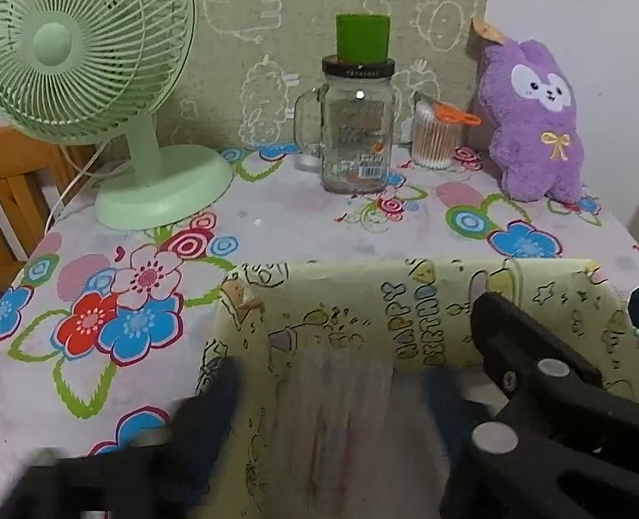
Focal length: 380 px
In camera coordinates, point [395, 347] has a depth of 196 millimetres.
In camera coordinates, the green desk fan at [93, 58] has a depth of 218 millimetres.
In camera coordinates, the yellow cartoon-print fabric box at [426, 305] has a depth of 180 millimetres.
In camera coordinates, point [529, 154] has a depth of 374 millimetres.
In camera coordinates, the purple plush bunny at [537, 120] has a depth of 365 millimetres.
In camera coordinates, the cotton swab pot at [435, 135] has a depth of 425 millimetres.
